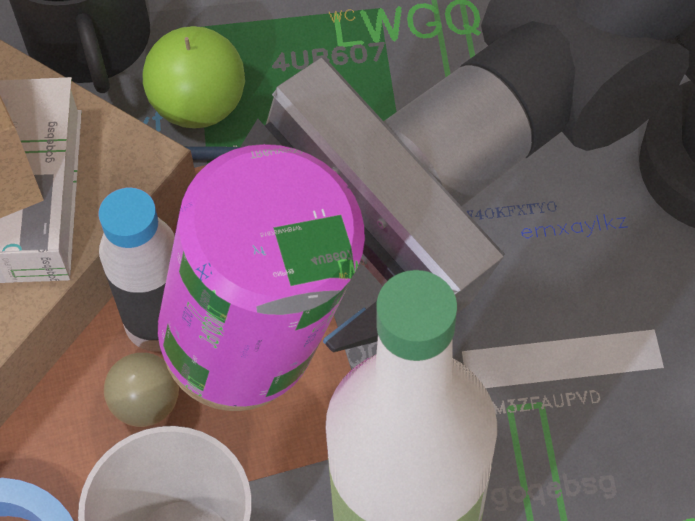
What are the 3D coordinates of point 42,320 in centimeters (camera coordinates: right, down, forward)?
(-17.4, 3.4, 81.7)

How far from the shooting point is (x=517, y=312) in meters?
0.871

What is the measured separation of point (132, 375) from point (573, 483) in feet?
0.844

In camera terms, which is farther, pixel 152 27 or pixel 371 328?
pixel 152 27

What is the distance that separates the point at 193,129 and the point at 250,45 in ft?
0.251

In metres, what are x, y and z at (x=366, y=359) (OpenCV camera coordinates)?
(0.009, 0.044, 0.641)

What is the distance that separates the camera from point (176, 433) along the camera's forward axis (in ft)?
2.486

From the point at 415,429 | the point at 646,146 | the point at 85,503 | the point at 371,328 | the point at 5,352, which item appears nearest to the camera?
the point at 415,429

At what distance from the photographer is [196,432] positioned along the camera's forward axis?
2.480 feet

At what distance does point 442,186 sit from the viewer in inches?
27.38

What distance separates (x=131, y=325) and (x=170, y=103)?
0.497 feet

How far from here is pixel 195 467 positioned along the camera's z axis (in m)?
0.781

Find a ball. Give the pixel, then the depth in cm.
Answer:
[140, 389], 80.6 cm

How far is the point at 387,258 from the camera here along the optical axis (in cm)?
69.8

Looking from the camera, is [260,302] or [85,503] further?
[85,503]

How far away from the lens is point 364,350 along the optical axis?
2.824ft

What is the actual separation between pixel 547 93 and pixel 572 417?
0.684ft

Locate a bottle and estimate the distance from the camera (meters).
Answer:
(135, 261), 0.776 meters

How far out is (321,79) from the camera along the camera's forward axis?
703 millimetres
